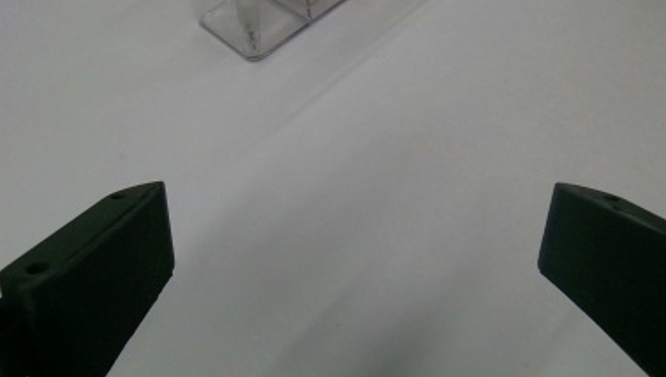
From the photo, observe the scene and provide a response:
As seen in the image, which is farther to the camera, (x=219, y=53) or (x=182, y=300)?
(x=219, y=53)

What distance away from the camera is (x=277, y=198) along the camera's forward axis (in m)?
0.17

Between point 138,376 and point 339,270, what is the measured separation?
0.272ft

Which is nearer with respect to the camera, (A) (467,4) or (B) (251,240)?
(B) (251,240)

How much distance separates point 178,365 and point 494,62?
0.20 m

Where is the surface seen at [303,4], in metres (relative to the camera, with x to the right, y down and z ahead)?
(-0.016, -0.101, 0.209)

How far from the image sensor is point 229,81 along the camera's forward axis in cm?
20.6

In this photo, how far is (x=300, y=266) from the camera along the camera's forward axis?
0.15m

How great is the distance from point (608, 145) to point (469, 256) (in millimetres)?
86

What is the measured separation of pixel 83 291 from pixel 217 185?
115mm

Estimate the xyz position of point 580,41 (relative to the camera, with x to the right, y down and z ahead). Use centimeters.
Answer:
(13.1, -7.8, 20.3)

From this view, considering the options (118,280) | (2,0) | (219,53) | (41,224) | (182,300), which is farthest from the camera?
(2,0)

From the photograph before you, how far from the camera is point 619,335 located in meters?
0.08

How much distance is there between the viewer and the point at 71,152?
7.44 inches

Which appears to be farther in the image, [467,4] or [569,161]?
[467,4]

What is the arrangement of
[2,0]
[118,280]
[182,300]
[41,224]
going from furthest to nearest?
1. [2,0]
2. [41,224]
3. [182,300]
4. [118,280]

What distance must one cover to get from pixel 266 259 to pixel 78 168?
0.11 meters

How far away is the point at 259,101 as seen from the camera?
0.20m

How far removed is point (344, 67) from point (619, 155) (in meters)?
0.14

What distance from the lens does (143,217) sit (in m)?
0.08

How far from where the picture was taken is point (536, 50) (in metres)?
0.20

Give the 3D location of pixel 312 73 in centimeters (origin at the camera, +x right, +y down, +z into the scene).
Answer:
(-1.1, -6.2, 20.5)

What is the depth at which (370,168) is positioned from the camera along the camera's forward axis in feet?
0.57
